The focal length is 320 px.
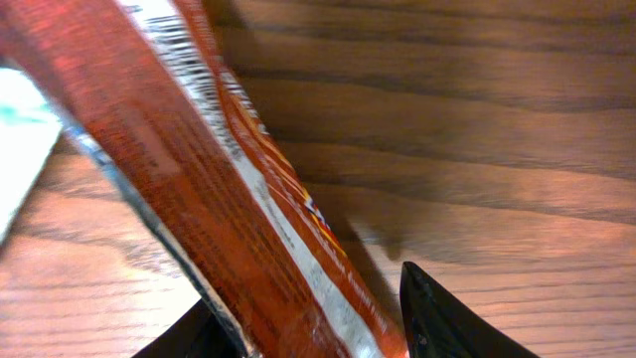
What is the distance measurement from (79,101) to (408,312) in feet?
0.300

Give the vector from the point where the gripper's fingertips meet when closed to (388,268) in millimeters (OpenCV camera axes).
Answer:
(24, -5, 12)

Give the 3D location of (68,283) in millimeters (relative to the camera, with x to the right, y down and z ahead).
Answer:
(-78, 34, 101)

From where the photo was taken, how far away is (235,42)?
0.290ft

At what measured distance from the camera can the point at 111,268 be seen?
100mm

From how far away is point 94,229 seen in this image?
0.319 feet

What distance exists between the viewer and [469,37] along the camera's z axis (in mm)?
92

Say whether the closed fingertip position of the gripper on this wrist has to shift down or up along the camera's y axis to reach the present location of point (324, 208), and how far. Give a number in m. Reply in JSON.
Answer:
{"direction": "up", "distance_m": 0.025}

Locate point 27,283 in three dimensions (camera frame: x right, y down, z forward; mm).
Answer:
(-90, 33, 100)

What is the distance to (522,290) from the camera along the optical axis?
0.367 ft

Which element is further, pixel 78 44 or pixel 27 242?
pixel 27 242

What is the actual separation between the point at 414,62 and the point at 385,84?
0.034 ft

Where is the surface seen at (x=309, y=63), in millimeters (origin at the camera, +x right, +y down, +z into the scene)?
(-2, -32, 91)

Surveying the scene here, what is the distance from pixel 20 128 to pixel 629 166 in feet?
0.603

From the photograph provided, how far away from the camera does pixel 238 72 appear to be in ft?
0.295

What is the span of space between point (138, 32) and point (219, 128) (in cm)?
2.6

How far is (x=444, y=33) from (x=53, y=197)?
0.124m

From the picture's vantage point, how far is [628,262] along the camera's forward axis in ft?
0.367

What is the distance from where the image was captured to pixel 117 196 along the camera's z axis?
9.6 cm

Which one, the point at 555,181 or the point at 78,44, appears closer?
the point at 78,44

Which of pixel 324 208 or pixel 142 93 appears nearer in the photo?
pixel 142 93

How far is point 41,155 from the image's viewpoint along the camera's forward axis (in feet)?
0.297

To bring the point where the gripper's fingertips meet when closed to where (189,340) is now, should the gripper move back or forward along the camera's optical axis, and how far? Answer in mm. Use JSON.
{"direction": "back", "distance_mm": 35}

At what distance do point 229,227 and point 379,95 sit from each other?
57 millimetres

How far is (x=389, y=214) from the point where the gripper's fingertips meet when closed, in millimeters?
34
